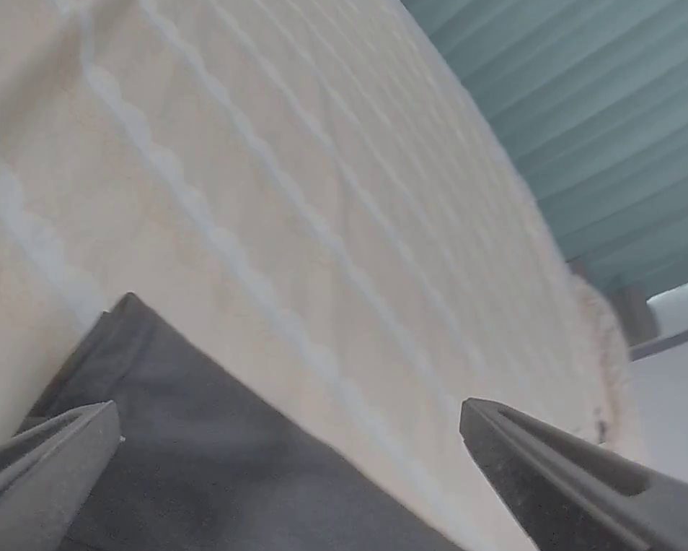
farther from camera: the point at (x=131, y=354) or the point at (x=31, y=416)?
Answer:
the point at (x=131, y=354)
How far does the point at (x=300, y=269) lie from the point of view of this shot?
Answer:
about 232 mm
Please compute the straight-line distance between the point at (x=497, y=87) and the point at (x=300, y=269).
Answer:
about 1468 mm
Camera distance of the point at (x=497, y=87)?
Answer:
about 1332 mm
